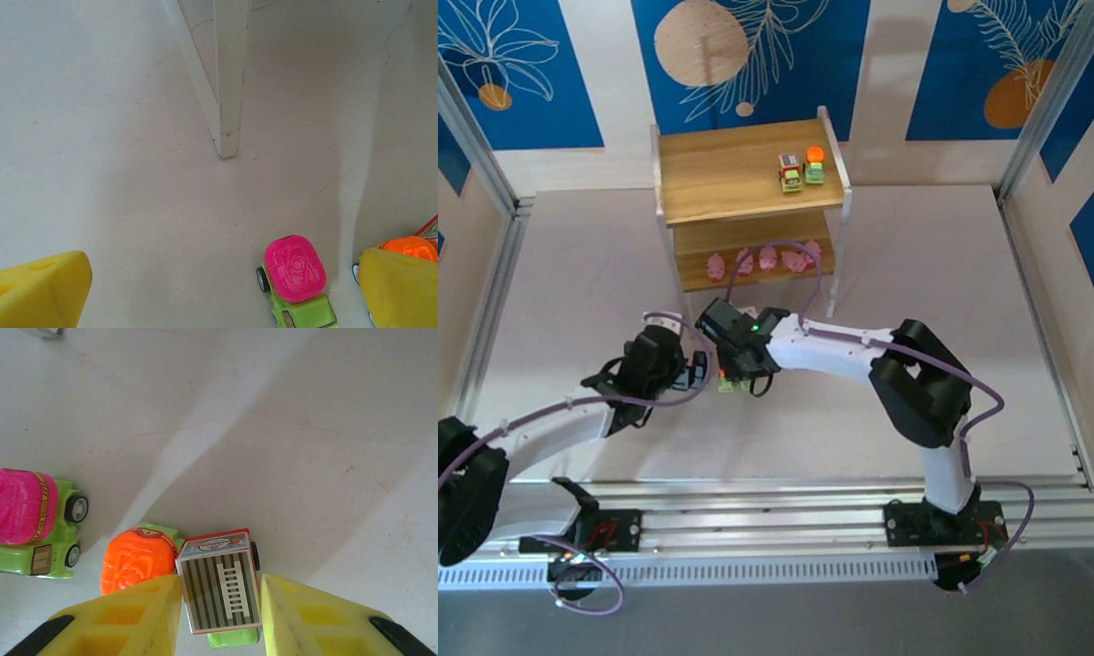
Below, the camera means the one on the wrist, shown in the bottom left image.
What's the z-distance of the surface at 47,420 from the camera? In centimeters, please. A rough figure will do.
13 cm
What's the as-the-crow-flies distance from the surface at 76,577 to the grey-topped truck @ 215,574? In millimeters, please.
84 mm
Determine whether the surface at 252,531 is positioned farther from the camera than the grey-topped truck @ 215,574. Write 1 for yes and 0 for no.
1
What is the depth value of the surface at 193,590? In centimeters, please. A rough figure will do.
9 cm
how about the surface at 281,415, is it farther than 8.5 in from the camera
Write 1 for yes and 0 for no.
0
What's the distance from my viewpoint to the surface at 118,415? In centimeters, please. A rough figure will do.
13 cm
